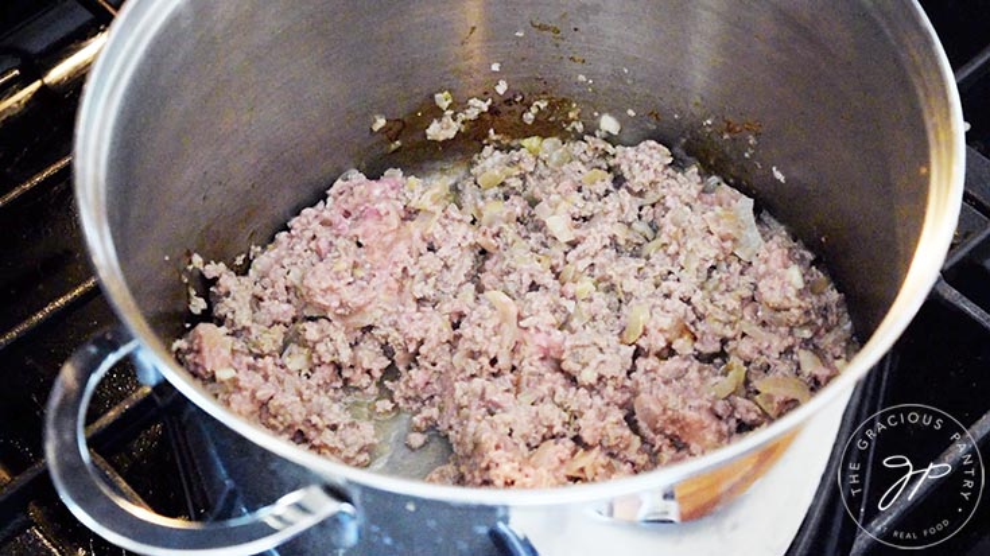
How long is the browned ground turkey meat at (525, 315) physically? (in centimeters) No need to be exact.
23 centimeters
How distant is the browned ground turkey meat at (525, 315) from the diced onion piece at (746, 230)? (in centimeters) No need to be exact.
9 centimeters
